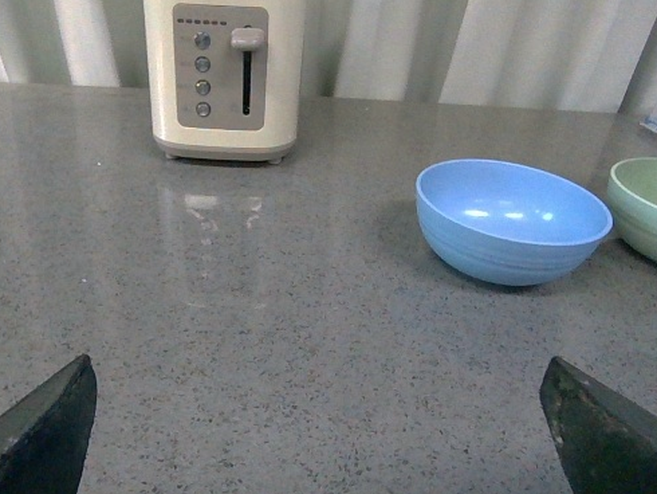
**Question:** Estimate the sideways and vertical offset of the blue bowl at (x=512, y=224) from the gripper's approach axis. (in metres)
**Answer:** 0.194 m to the right, then 0.120 m down

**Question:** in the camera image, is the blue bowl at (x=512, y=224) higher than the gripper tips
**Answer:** yes

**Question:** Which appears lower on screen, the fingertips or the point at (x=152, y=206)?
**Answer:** the fingertips

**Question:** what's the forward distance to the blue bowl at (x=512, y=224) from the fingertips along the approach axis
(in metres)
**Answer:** 0.312 m

